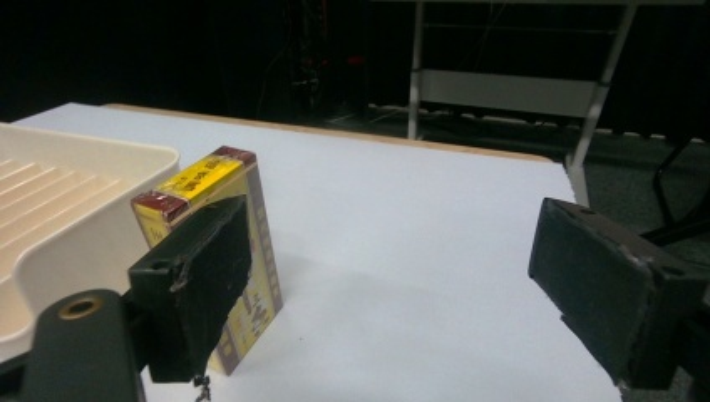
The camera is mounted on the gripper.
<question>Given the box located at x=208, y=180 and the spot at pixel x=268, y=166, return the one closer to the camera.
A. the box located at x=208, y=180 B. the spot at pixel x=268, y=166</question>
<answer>A</answer>
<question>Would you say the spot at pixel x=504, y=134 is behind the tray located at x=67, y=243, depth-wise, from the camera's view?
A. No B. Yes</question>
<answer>B</answer>
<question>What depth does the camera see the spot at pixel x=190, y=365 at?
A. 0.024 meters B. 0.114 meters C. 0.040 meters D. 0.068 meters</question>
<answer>D</answer>
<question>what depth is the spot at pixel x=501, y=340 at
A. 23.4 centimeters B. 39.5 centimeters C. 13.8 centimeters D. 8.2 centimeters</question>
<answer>A</answer>
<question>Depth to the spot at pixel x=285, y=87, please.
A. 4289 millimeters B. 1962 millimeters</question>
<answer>B</answer>
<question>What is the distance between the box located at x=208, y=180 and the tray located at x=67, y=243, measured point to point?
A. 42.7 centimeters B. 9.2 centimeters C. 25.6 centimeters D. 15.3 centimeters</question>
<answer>B</answer>
